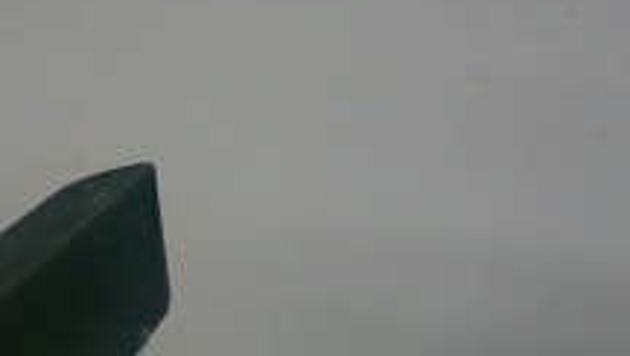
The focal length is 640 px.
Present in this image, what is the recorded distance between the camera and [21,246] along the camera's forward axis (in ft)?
0.241

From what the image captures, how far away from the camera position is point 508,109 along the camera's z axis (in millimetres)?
231

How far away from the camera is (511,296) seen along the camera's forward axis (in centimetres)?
18.8

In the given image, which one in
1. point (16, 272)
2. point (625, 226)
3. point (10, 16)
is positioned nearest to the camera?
point (16, 272)

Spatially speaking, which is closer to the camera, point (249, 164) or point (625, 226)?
point (625, 226)

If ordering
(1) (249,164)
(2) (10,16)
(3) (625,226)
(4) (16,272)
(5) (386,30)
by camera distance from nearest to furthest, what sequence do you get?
(4) (16,272) → (3) (625,226) → (1) (249,164) → (5) (386,30) → (2) (10,16)

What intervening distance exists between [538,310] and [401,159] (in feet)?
0.244

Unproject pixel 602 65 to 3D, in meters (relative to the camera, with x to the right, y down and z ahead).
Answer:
(0.112, -0.044, 0.232)

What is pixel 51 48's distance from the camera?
32.4 cm

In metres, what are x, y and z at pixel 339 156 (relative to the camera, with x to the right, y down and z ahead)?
(0.010, -0.008, 0.238)

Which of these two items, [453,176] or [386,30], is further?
[386,30]

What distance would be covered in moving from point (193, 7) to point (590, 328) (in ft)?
0.770

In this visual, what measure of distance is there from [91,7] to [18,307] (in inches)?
11.85

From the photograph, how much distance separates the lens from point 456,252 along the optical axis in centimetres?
20.2

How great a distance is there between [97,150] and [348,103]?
0.104m

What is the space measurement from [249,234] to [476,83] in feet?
0.341

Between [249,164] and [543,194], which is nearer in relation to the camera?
[543,194]

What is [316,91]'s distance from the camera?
0.261 meters

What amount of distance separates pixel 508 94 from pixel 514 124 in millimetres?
15

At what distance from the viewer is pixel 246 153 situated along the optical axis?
0.251 m

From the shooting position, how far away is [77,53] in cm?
31.7

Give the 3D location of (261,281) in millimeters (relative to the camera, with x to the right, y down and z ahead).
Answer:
(-17, 34, 215)

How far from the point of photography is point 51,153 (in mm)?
278
